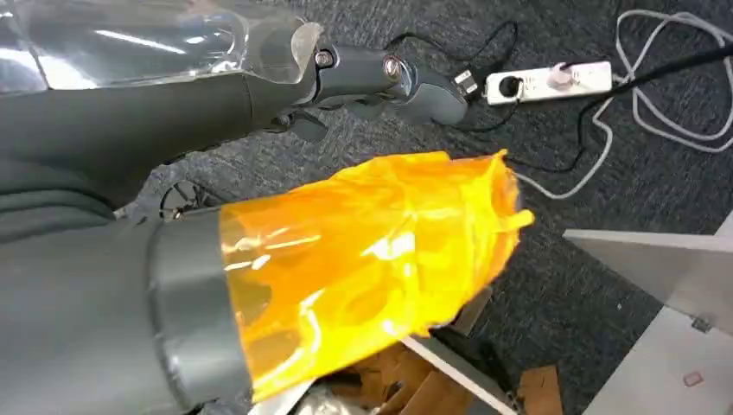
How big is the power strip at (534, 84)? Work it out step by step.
Real span ≈ 21.3 cm
Endpoints: (486, 90), (612, 75)
Apparent span = √((612 − 486)² + (90 − 75)²) = 127 px
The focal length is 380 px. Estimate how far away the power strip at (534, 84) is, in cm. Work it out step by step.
Depth = focal length × real span / apparent span = 380 × 21.3 / 127 = 63.7 cm
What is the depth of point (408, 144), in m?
0.640
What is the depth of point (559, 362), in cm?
68.6
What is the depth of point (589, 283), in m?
0.673
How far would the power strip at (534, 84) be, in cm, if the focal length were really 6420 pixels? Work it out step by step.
Depth = focal length × real span / apparent span = 6420 × 21.3 / 127 = 1076.7 cm
